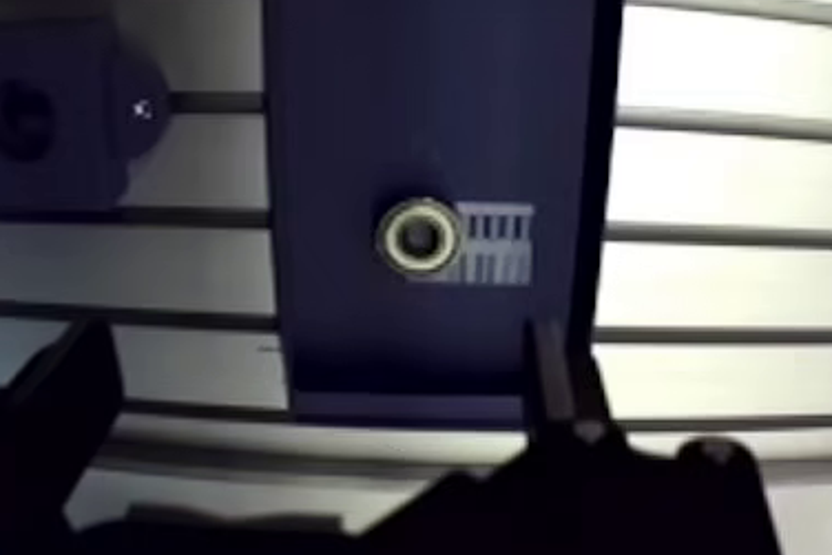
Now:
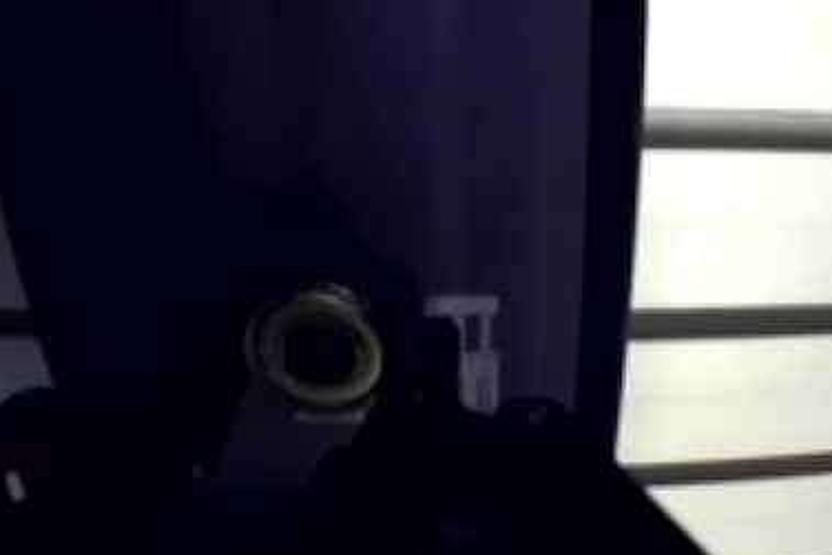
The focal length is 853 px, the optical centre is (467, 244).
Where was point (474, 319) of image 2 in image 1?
[519, 218]
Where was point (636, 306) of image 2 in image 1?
[616, 219]
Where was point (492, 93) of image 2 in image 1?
[545, 91]
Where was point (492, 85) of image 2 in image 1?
[546, 86]
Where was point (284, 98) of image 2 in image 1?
[433, 86]
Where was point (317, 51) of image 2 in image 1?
[454, 62]
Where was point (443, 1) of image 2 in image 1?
[524, 40]
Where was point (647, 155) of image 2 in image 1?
[625, 131]
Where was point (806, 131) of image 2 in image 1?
[716, 122]
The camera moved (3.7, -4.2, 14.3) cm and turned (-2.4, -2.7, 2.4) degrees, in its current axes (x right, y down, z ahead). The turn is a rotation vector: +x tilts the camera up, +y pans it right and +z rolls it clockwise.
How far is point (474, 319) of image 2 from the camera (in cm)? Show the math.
Same point in image 1: (519, 218)
Lens distortion: small
Corrected for the turn = (519, 218) rotated by (2.4, 2.7, -2.4) degrees = (558, 179)
Disparity in y = 179 - 319 = -140 px
Pixels from centre = 179 - 244 = -65 px
Depth = (focal length · move down - pixels from centre · move ahead) / disparity = (853 · (-4.2) - (-65) · 14.3) / (-140) = (-3582.6 - (-929.5)) / (-140) = -2653.1 / (-140) = 19.0 cm
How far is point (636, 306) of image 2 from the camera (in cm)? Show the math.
Same point in image 1: (616, 219)
Lens distortion: small
Corrected for the turn = (616, 219) rotated by (2.4, 2.7, -2.4) degrees = (656, 176)
Disparity in y = 176 - 306 = -130 px
Pixels from centre = 176 - 244 = -68 px
Depth = (focal length · move down - pixels from centre · move ahead) / disparity = (853 · (-4.2) - (-68) · 14.3) / (-130) = (-3582.6 - (-972.4)) / (-130) = -2610.2 / (-130) = 20.1 cm
